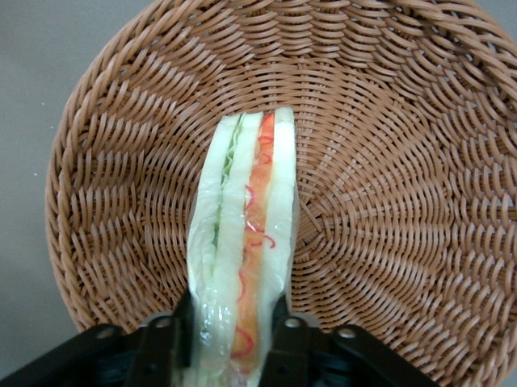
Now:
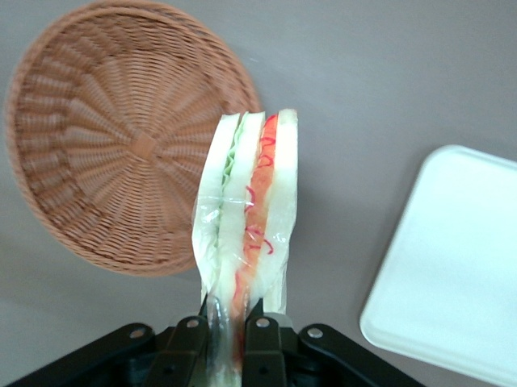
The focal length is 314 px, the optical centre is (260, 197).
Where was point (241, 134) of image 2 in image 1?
moved
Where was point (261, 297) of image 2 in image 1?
moved
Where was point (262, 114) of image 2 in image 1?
moved
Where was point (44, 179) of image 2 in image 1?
[96, 231]
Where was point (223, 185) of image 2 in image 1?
moved
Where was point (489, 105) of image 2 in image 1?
out of view
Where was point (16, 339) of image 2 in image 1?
out of view
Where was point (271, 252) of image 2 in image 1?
moved
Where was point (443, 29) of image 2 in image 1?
out of view
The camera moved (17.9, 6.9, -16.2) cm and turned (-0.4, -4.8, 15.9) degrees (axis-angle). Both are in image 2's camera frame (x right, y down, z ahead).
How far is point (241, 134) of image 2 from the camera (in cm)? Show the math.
Same point in image 1: it moved, so can't triangulate
Estimated depth ≈ 17.7 cm
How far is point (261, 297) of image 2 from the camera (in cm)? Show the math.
Same point in image 1: it moved, so can't triangulate
Estimated depth ≈ 13.2 cm
